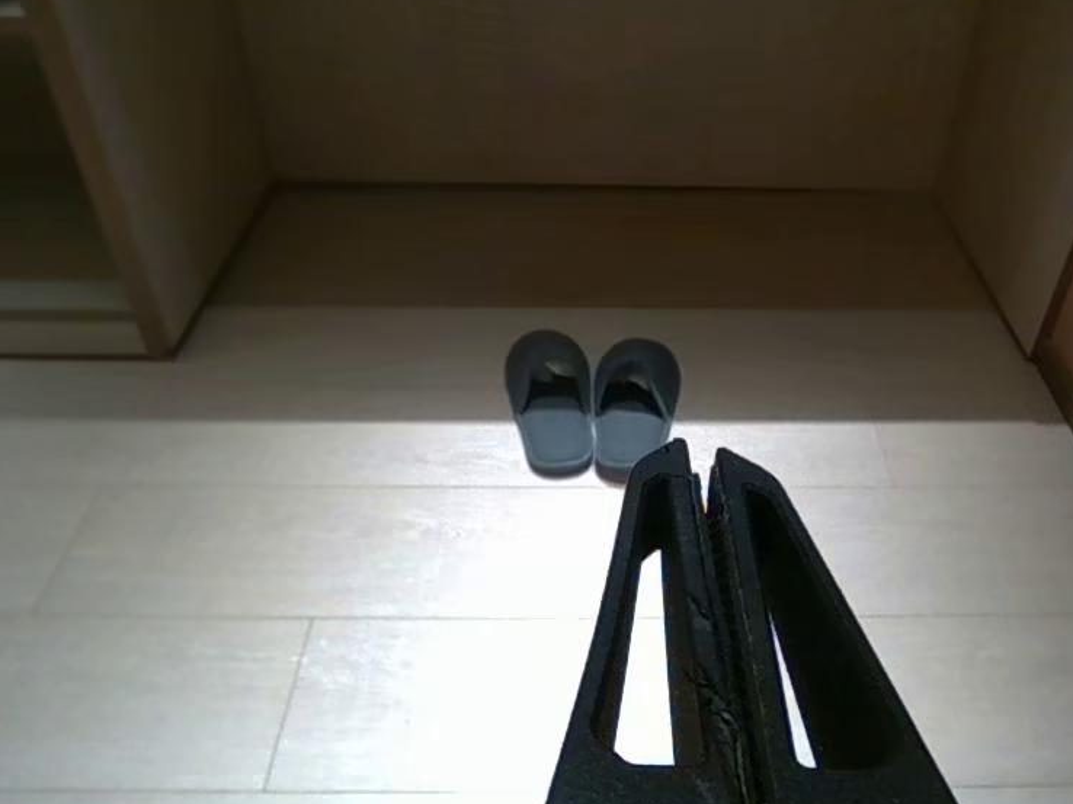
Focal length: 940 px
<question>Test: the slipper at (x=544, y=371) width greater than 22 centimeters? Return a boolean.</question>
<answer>False</answer>
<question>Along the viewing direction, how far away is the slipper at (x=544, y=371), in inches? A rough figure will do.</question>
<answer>Maybe 47 inches.</answer>
